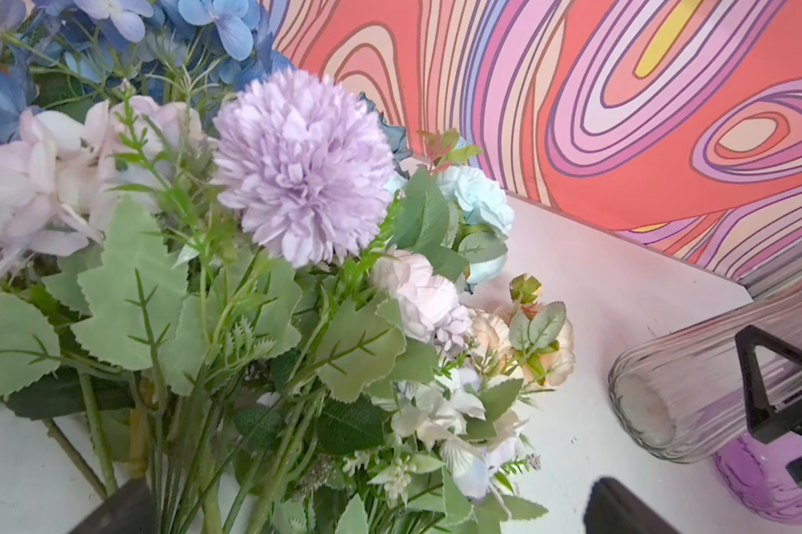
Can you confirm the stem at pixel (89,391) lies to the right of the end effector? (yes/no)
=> no
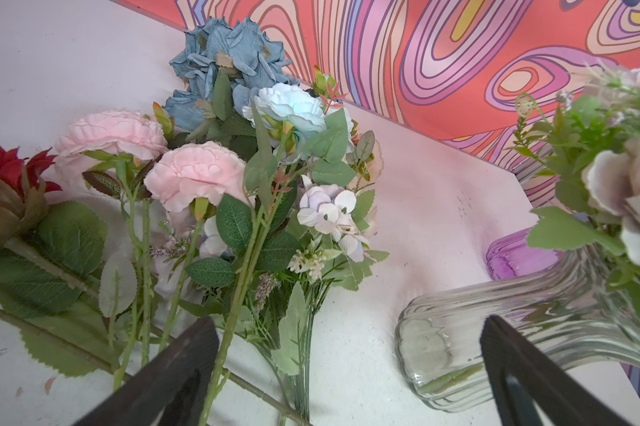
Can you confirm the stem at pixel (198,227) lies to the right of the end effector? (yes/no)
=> no
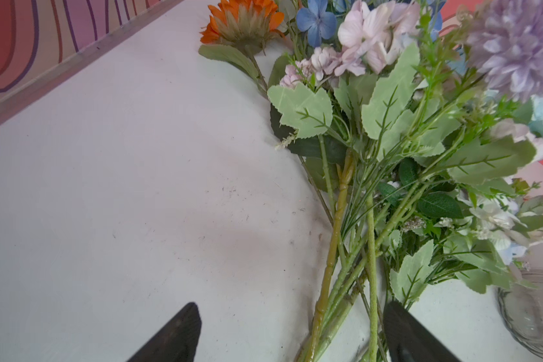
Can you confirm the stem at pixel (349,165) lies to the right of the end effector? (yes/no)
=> yes
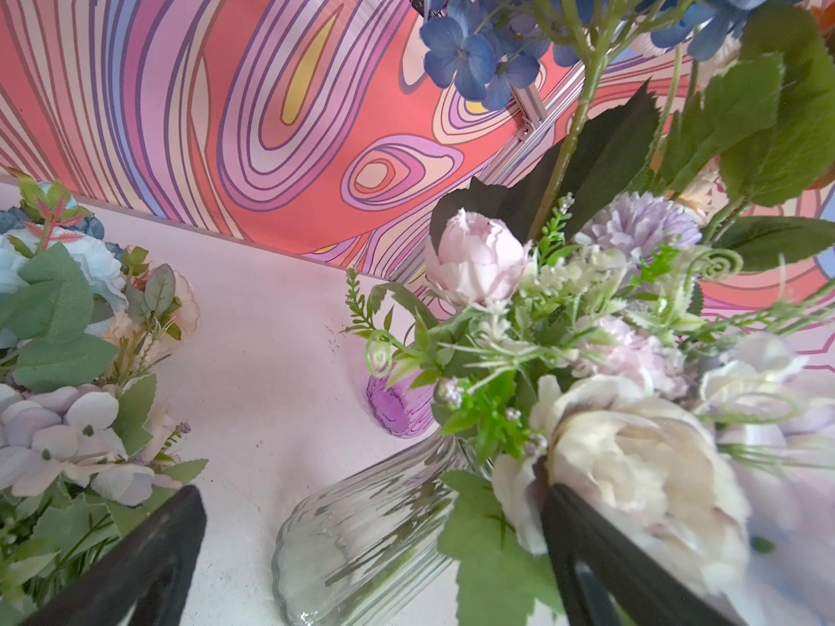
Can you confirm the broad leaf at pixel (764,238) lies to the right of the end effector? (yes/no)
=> yes
